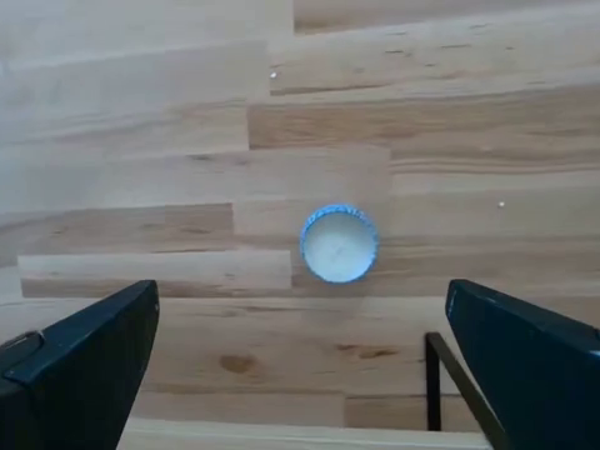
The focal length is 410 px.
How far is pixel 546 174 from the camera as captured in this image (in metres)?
0.331

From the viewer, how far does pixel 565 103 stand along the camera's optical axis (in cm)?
32.2

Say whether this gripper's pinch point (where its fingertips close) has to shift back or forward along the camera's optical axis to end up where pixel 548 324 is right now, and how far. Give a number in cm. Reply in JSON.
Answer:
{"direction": "back", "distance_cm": 3.0}

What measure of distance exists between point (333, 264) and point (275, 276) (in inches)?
2.48

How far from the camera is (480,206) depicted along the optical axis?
340 millimetres

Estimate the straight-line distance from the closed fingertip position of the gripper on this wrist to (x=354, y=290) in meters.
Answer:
0.258

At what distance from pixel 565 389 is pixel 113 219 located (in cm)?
37.7

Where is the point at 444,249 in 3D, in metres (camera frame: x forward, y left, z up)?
(0.348, -0.121, -0.021)

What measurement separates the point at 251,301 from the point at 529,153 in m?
0.263

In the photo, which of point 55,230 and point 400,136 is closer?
point 400,136

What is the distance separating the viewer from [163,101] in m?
0.352

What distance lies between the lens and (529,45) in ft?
1.044

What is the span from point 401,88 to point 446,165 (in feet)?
0.239

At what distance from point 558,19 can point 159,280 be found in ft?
1.291

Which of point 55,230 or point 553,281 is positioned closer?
point 553,281

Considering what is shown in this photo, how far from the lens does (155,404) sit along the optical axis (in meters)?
0.398

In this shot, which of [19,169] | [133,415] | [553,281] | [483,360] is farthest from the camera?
[133,415]

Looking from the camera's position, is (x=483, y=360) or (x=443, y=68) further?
(x=443, y=68)

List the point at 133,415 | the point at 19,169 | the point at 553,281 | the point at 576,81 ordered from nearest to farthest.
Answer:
the point at 576,81
the point at 553,281
the point at 19,169
the point at 133,415

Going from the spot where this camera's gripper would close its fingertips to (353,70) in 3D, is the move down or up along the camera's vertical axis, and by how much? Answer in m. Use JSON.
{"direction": "up", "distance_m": 0.145}

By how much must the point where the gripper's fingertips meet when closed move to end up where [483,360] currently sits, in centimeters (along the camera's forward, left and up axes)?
(-1.5, -3.9, -1.3)

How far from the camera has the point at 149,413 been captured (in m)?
0.400

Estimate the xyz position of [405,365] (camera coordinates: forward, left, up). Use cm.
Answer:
(36.7, -9.4, -12.6)

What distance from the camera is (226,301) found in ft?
1.229

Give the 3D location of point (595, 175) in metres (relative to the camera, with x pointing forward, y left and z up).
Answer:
(0.328, -0.230, 0.039)

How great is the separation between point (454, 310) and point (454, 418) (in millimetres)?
317

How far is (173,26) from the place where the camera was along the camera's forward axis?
0.341 meters
